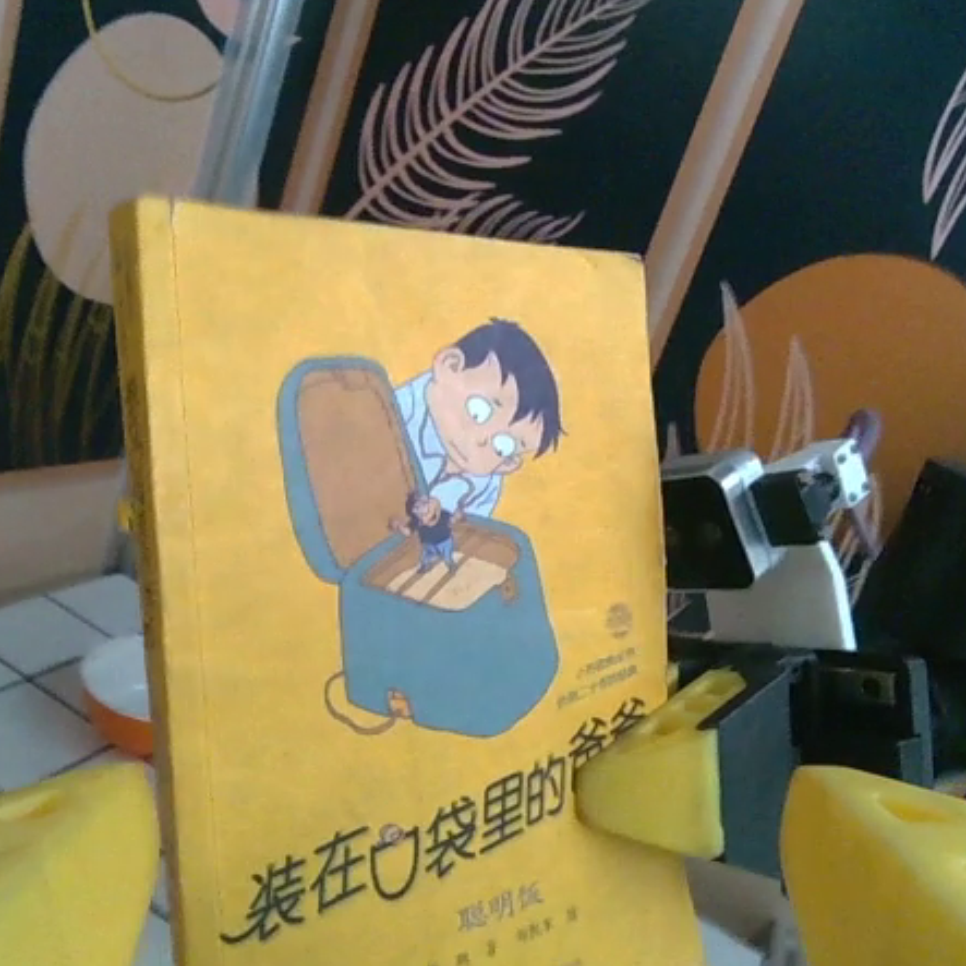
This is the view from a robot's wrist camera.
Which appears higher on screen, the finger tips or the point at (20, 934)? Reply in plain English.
The finger tips are higher in the picture.

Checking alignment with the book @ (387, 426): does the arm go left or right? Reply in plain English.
Hmm, left.

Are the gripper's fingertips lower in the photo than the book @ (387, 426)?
Yes.

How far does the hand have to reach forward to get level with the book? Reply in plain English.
I'd say 0.117 m.

